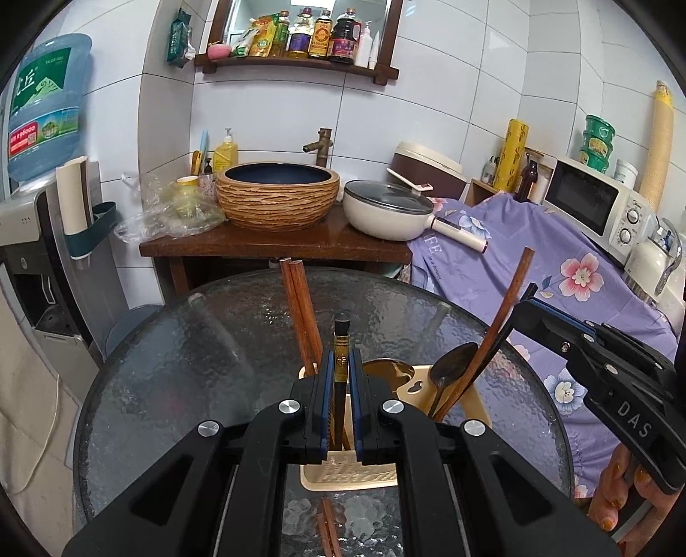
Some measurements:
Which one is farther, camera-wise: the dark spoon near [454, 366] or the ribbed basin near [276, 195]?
The ribbed basin.

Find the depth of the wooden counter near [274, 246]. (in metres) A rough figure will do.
0.65 metres.

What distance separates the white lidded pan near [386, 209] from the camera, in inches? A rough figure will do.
26 inches.

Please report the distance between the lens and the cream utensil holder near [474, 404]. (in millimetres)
181 millimetres.

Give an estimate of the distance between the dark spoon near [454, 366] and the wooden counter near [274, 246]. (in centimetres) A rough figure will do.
56 centimetres.

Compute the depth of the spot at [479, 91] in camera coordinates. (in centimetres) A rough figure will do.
83 centimetres.

